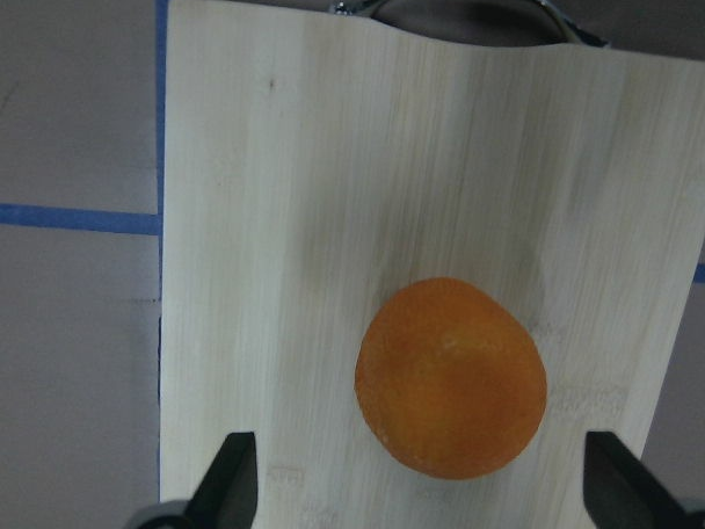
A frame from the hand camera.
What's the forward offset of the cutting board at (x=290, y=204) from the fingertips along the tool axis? 0.085 m more.
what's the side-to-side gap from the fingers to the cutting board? Roughly 0.050 m to the left for the cutting board.
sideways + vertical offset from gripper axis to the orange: 0.013 m to the right and 0.012 m up, roughly.
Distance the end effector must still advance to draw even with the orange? The orange: 0.026 m.
